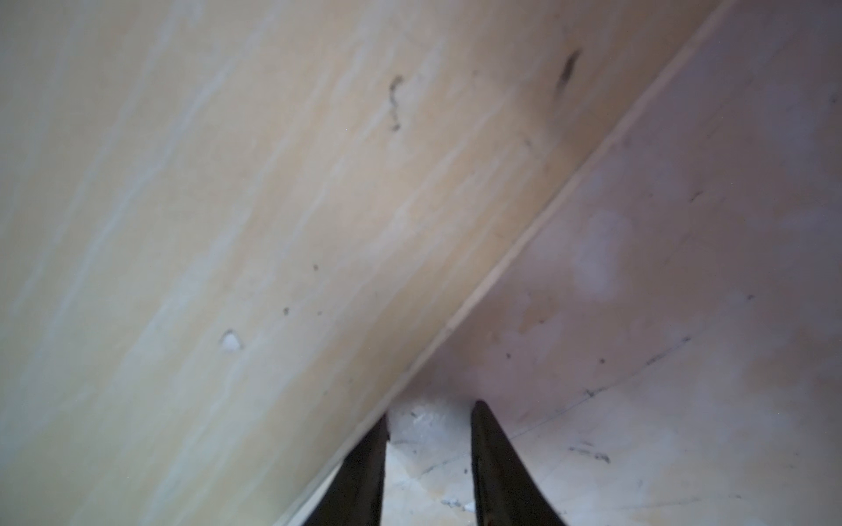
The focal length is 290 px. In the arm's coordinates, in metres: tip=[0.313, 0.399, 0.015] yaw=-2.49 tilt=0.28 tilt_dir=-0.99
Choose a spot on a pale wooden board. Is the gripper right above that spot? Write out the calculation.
Pale wooden board: at (676, 276)
Where the gripper would land: (425, 417)
Error right in the image ≈ 0.075 m
Error up in the image ≈ 0.047 m
Image right, in the arm's axes = (cos(yaw), sin(yaw)) = (cos(-2.49), sin(-2.49)) = (-0.795, -0.606)
Image up, in the arm's axes = (-sin(yaw), cos(yaw)) = (0.606, -0.795)
Move = error right × image right + error up × image up = 0.075 × (-0.795, -0.606) + 0.047 × (0.606, -0.795) = (-0.031, -0.083) m
Goal = tip + move = (0.313, 0.399) + (-0.031, -0.083) = (0.282, 0.316) m
Distance to move = √((-0.031)² + (-0.083)²) = 0.089 m
Lined up (within 0.02 m)? 0.089 ≥ 0.02, so no
